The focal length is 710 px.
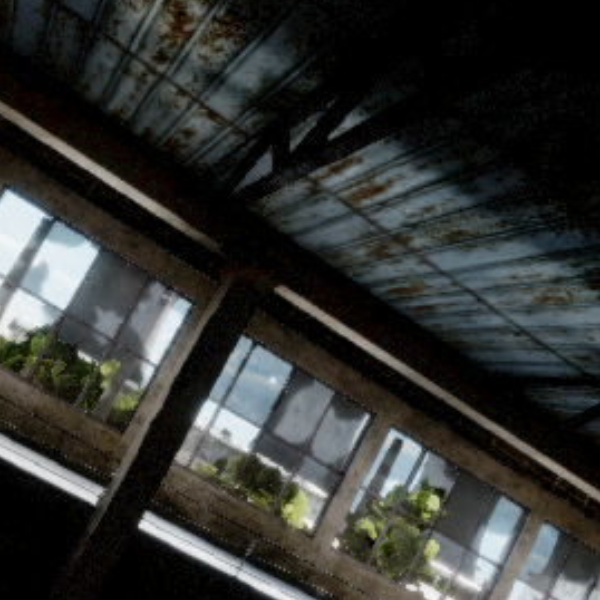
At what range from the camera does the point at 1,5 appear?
9.97m

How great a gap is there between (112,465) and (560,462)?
23.0 feet

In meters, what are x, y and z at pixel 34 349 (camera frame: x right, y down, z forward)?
(-9.80, 1.76, 24.89)

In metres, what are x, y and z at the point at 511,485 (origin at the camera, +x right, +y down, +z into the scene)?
(4.08, 3.73, 14.96)

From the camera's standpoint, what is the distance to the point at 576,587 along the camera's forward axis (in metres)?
62.9

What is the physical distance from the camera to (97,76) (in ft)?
35.1

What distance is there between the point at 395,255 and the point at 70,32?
5879 millimetres

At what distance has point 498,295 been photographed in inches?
452

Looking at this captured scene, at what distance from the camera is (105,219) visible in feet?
38.2

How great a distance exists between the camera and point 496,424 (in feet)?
36.2

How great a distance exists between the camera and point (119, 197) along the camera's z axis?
11682mm

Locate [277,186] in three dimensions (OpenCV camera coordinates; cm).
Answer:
(-31, -124, 804)

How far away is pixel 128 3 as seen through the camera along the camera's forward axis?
861cm

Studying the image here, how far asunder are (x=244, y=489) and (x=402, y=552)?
842 cm

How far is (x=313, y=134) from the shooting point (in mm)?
7565
